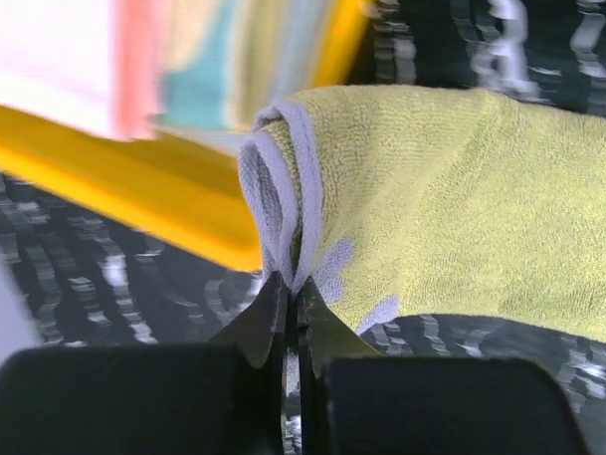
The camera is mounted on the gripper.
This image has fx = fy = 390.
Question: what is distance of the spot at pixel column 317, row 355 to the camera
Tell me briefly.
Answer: Maybe 7.1 centimeters.

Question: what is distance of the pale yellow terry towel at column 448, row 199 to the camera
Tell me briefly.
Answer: Maybe 17.9 centimeters.

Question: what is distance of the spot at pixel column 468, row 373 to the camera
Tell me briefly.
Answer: Maybe 3.3 centimeters.

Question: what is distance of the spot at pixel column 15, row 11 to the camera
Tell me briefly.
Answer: Maybe 17.7 centimeters.

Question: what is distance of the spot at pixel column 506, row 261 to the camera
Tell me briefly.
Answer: Maybe 20.3 centimeters.

